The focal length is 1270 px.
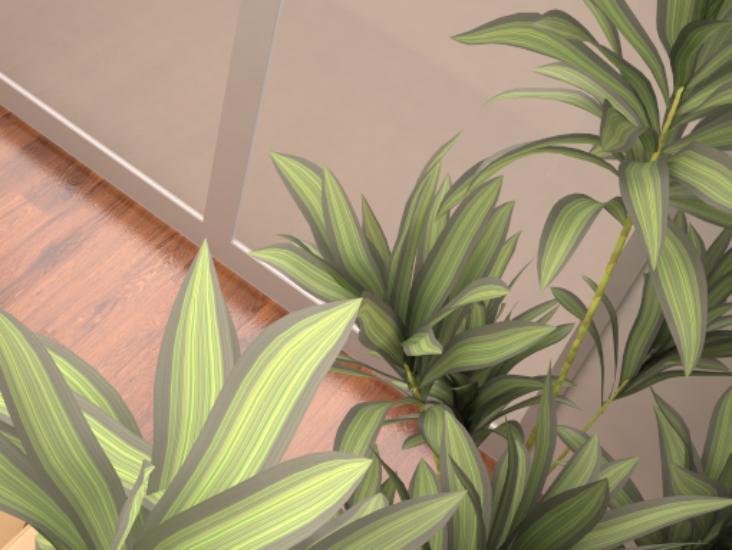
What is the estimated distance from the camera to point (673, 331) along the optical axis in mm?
1755

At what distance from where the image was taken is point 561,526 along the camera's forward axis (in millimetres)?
1542

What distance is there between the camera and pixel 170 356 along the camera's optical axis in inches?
41.4

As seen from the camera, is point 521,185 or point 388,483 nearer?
point 388,483

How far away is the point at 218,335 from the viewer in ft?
3.47

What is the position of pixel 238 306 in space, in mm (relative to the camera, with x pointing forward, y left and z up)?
(3485, 352, -88)

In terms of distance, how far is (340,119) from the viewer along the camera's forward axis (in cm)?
294

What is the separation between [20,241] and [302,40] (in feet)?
3.58

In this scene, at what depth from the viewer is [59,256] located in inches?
136

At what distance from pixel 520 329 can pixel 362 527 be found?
2.51ft

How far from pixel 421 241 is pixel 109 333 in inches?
60.7

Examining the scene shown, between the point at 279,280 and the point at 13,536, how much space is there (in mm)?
1366

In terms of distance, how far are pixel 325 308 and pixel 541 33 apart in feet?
3.32

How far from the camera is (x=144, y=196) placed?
357 cm

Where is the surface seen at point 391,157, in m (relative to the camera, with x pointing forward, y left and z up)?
(2.92, -0.06, 0.27)

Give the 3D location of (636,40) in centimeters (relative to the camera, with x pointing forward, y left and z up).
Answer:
(179, -37, 32)

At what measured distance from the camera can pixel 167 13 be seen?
3.08 m

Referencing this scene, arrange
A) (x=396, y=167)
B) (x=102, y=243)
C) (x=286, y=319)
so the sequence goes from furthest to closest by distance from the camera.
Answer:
1. (x=102, y=243)
2. (x=396, y=167)
3. (x=286, y=319)

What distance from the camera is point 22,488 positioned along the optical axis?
1015 millimetres

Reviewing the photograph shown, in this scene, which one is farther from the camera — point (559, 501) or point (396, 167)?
point (396, 167)

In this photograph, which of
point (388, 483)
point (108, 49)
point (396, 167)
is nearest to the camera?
point (388, 483)

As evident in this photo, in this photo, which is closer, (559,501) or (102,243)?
(559,501)

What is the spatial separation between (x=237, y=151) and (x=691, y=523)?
5.69 ft
